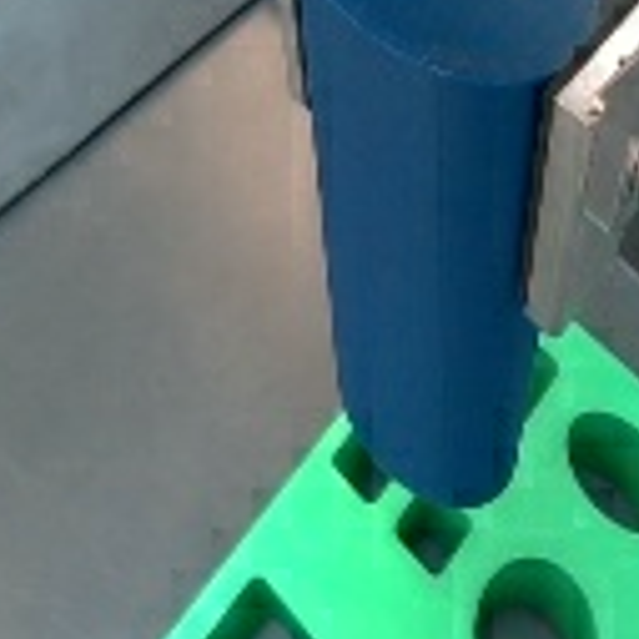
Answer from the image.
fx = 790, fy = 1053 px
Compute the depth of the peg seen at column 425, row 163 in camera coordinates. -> approx. 12.0 centimeters
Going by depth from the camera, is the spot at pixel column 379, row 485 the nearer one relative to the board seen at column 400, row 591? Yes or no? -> no
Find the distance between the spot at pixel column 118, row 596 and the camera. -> approx. 40.2 centimeters
